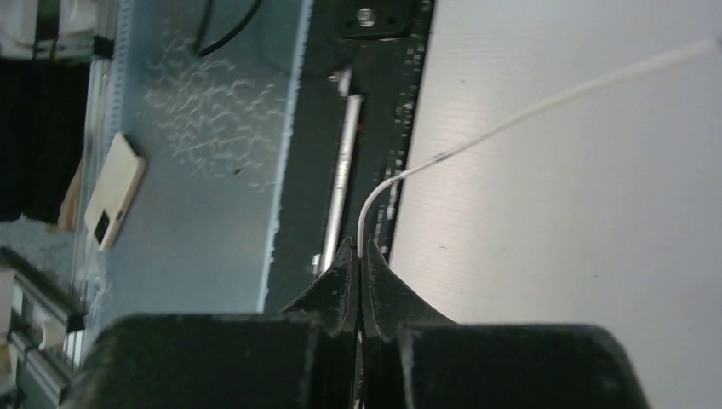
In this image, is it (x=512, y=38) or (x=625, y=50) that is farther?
(x=512, y=38)

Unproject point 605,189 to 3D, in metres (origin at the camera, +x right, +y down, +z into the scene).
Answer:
(0.142, -0.009, 0.214)

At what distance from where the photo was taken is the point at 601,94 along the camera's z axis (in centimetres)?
21.6

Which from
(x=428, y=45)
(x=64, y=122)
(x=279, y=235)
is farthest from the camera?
(x=64, y=122)

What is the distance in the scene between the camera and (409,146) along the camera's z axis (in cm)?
28.3

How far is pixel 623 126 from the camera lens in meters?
0.209

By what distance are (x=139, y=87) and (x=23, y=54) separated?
368 millimetres

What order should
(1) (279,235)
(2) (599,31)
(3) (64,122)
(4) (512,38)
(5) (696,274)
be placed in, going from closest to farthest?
(5) (696,274)
(2) (599,31)
(4) (512,38)
(1) (279,235)
(3) (64,122)

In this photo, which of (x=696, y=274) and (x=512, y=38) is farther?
(x=512, y=38)

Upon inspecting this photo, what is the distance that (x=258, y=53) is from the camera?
1.210 ft

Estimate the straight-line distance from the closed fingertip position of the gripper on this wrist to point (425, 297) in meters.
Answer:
0.142

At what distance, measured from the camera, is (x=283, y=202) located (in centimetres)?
34.7

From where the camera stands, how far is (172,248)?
446 millimetres

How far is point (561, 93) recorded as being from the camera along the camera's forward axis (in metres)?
0.227

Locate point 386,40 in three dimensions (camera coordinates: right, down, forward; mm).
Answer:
(18, -132, 293)

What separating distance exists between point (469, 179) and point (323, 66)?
0.165 metres

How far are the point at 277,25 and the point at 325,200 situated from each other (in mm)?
182

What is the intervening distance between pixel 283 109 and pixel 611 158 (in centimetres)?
26.8

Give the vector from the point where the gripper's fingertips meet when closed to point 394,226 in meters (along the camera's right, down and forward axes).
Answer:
(0.026, 0.000, 0.139)

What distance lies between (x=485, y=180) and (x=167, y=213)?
386mm

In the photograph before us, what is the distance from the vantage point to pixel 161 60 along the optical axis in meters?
0.469

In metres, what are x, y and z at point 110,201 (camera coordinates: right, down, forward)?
(-0.358, -0.005, 0.513)

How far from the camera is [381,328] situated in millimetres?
66

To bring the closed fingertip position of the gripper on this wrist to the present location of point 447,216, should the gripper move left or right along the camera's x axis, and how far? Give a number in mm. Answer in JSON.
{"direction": "right", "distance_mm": 62}

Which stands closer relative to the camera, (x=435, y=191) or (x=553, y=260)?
(x=553, y=260)

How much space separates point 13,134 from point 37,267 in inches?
10.13

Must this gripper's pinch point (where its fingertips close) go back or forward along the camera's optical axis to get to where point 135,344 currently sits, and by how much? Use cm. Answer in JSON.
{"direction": "back", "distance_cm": 11.8}
